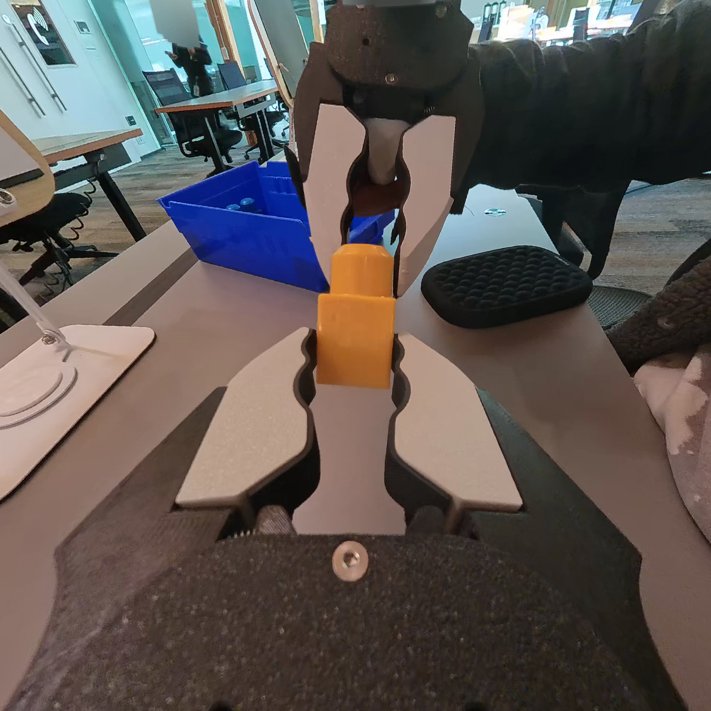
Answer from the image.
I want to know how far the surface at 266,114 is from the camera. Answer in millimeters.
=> 3839
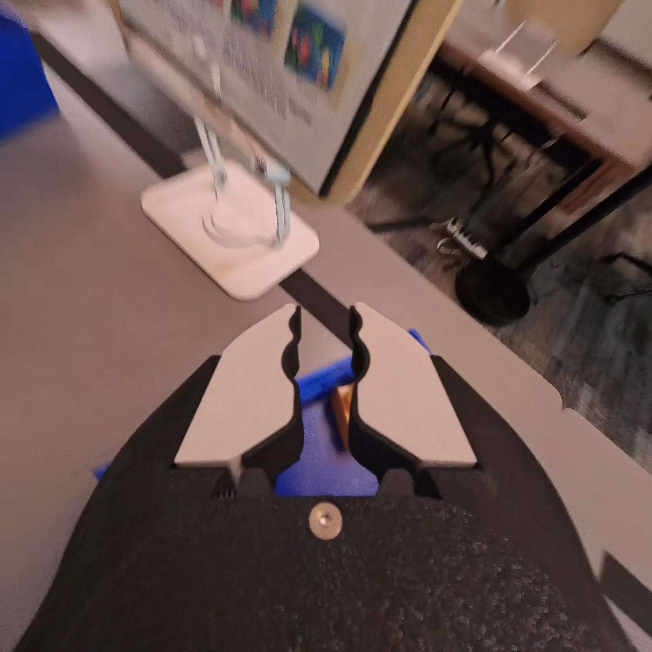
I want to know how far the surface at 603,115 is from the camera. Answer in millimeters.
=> 1075
